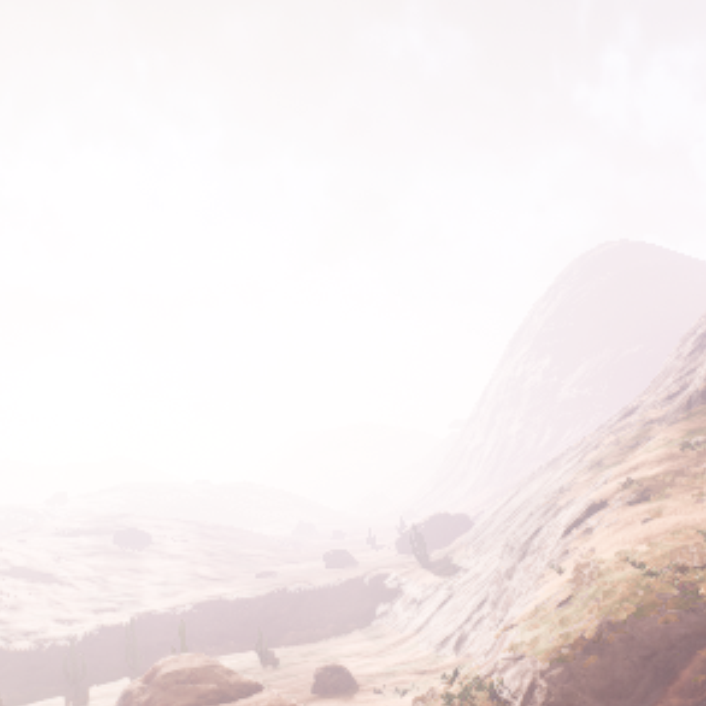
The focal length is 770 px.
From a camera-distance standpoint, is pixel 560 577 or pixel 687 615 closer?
pixel 687 615

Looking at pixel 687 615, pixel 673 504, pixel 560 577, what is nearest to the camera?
pixel 687 615

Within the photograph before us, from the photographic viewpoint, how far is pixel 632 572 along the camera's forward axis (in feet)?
95.0

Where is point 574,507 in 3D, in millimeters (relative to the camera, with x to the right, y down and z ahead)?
(13331, 9319, 45166)

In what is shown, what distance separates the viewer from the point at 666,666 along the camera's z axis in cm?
2374

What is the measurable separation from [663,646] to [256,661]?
44302mm

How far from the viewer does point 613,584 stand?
28.4m

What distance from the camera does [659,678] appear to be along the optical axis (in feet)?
77.0

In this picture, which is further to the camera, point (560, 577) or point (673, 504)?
point (673, 504)

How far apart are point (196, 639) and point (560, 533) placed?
44993mm

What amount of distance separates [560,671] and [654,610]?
160 inches

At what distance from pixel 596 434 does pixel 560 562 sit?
121 feet

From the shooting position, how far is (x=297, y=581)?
77.5 metres

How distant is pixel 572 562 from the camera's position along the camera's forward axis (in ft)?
113

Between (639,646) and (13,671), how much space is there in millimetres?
58136

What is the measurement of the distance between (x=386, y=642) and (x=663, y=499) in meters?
30.0

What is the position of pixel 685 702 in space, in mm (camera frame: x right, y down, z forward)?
(10001, 10513, 22397)

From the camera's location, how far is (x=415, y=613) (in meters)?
62.1

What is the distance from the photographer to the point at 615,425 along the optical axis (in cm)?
6708

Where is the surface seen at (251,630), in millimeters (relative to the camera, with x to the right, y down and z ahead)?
(-9315, 26343, 72706)

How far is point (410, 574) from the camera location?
69.2m

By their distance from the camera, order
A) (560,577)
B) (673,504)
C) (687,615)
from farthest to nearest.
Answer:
(673,504)
(560,577)
(687,615)
